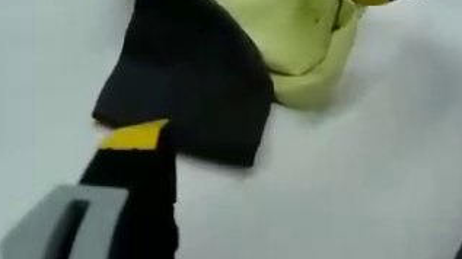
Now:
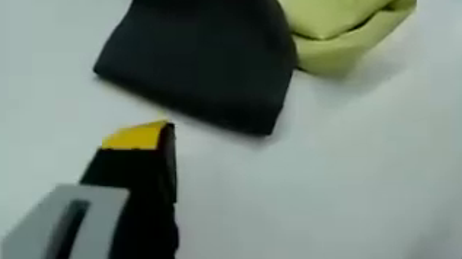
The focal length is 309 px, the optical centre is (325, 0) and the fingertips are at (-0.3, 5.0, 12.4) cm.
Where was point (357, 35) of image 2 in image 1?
[324, 66]
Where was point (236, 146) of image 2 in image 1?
[223, 177]
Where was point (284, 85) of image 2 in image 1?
[263, 118]
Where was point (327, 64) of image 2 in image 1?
[302, 97]
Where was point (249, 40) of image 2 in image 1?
[229, 80]
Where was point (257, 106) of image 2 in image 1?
[240, 139]
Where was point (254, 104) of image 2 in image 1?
[237, 137]
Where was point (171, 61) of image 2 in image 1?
[160, 105]
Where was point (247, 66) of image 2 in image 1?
[228, 104]
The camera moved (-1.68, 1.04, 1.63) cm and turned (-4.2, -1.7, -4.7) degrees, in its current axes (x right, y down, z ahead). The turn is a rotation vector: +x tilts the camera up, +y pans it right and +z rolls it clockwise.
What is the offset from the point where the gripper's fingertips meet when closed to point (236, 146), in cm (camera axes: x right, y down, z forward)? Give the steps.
Same point in image 1: (223, 177)
Lens distortion: too large to triangulate
Depth by eye ≈ 14.6 cm
Right of the camera ≈ -4.7 cm
Down from the camera ≈ 7.8 cm
Offset = (right, down, depth) − fingertips = (-4.7, 7.8, 14.6) − (-0.3, 5.0, 12.4) = (-4.4, 2.8, 2.2) cm
Between the fingers? no
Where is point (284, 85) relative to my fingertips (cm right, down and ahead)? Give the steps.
Same point in image 1: (263, 118)
Lens distortion: too large to triangulate
Depth by eye ≈ 17.9 cm
Right of the camera ≈ -2.4 cm
Down from the camera ≈ 5.1 cm
Offset = (right, down, depth) − fingertips = (-2.4, 5.1, 17.9) − (-0.3, 5.0, 12.4) = (-2.1, 0.1, 5.5) cm
Between the fingers? no
